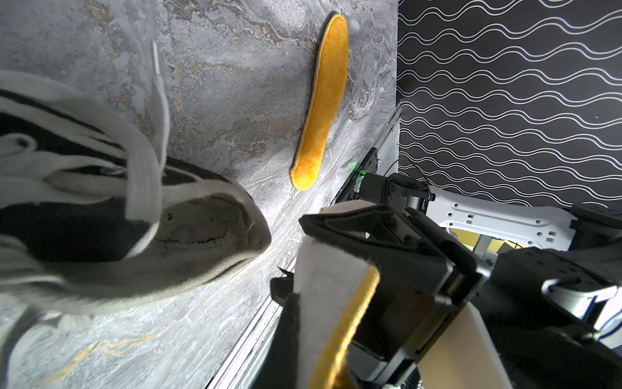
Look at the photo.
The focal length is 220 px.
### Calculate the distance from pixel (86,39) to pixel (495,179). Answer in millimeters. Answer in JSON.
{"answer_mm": 772}

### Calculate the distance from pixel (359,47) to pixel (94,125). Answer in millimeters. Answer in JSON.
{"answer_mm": 376}

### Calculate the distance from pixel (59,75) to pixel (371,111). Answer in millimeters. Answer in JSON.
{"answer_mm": 450}

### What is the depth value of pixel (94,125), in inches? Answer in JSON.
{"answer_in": 3.9}

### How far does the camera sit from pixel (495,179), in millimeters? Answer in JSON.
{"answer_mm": 573}

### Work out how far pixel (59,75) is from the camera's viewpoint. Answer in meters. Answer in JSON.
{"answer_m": 0.120}

